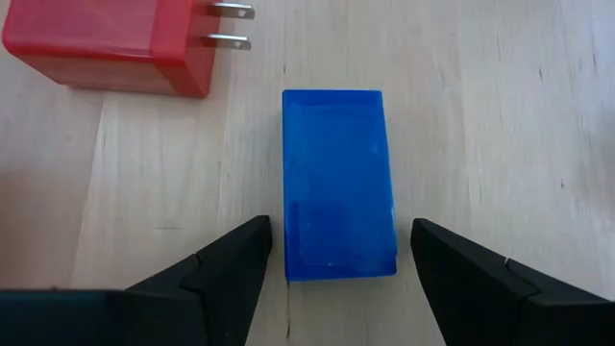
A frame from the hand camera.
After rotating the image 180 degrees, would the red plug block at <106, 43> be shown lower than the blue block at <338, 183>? Yes
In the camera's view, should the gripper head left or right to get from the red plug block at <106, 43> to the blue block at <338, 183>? Right
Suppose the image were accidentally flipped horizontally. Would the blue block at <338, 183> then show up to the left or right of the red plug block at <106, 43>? Left
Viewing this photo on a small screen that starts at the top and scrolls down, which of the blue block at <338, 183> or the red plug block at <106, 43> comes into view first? The red plug block
